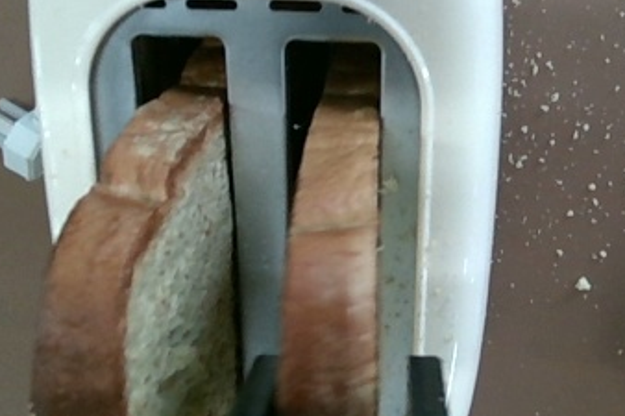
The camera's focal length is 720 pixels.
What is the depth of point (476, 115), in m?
0.191
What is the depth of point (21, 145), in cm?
34.6
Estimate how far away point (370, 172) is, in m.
0.164
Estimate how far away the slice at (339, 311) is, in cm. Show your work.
True size ≈ 1.7 cm
Edge pixels: (282, 311), (376, 312)
Apparent size = √((376 − 282)² + (312 − 311)²) = 94 px
Distance from the camera = focal length × true size / apparent size = 720 × 1.7 / 94 = 13.0 cm
